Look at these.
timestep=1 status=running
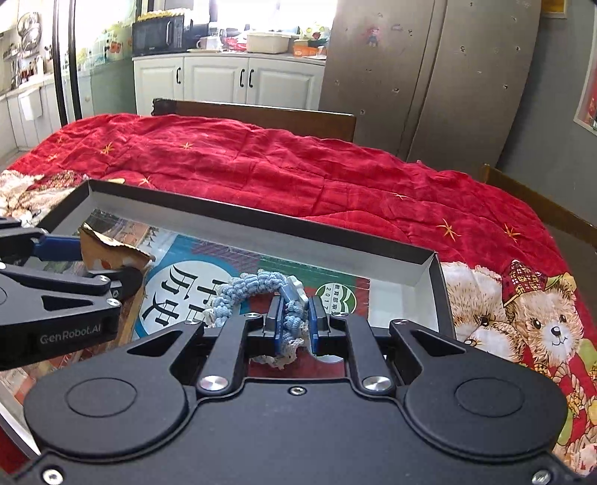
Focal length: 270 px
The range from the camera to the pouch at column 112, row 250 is 0.15 metres.
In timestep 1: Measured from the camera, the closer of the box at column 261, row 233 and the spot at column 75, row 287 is the spot at column 75, row 287.
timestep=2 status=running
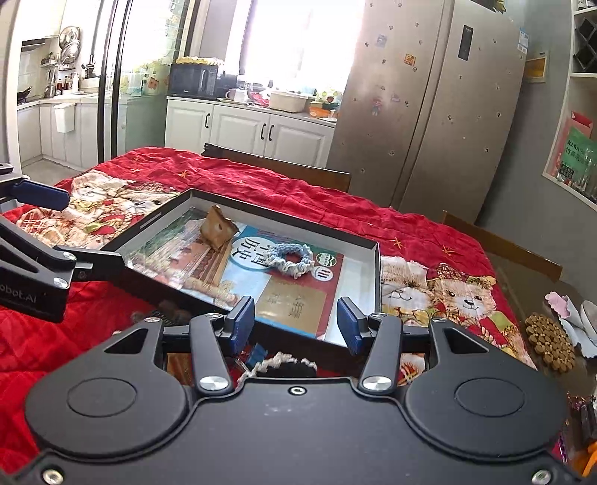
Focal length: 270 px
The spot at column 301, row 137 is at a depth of 1.75 metres.
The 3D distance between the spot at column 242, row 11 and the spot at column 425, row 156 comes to 1.92 metres.
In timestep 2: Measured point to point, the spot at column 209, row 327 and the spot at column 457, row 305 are 0.40 metres apart.
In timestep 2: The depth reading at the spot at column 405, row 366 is 0.26 metres.
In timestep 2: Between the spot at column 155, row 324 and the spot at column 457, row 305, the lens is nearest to the spot at column 155, row 324.
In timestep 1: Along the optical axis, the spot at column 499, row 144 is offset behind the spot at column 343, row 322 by 0.91 metres.
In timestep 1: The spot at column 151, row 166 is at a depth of 0.31 metres.
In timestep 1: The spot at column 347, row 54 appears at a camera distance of 0.96 metres.
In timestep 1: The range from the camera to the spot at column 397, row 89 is 1.00 metres.
